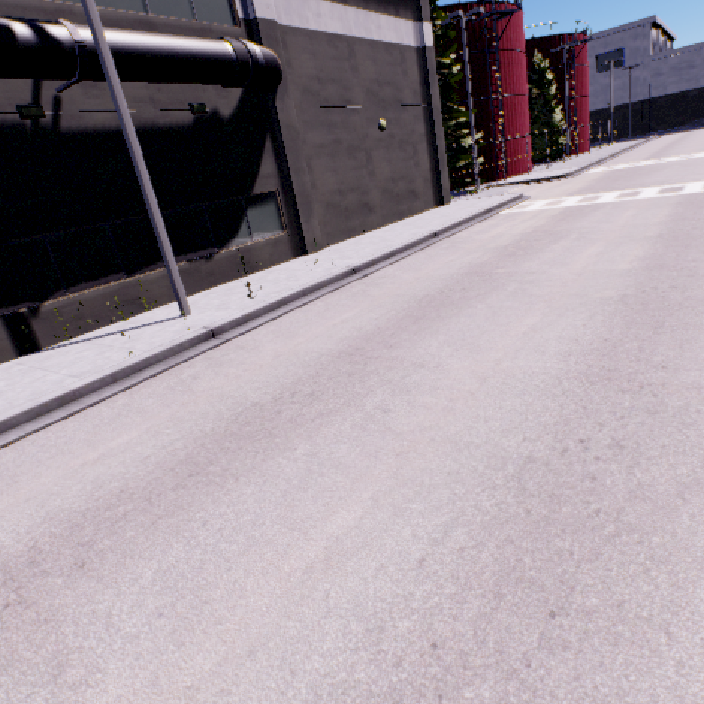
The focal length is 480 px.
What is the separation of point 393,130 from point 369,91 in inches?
83.9

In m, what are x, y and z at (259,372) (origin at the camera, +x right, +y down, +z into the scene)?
(-1.49, 0.34, 7.76)

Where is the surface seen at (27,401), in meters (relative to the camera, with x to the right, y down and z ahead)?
(-5.20, 0.79, 7.76)

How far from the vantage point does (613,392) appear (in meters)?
5.16

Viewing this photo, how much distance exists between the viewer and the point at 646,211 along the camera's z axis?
14602mm

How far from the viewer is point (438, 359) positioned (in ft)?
22.6

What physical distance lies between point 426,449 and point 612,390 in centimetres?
219

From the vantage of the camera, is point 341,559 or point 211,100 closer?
point 341,559

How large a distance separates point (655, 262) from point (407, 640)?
30.5 ft

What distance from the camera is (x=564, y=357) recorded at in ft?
20.3

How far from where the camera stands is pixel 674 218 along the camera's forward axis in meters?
12.8

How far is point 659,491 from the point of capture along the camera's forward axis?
369 cm

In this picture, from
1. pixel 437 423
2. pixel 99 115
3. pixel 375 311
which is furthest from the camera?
pixel 99 115

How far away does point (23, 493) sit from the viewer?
218 inches

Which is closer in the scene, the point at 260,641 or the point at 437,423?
the point at 260,641

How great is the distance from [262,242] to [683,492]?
14242 millimetres

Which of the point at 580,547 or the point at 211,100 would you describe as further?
the point at 211,100

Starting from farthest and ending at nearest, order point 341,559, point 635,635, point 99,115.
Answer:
point 99,115 > point 341,559 > point 635,635

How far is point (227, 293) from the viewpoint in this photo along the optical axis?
13233 millimetres

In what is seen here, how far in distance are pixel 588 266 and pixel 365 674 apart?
372 inches

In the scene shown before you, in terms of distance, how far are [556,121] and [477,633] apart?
5501 centimetres

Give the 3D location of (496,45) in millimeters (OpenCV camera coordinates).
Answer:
(10576, -22308, 34343)

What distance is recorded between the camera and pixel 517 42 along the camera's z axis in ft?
120
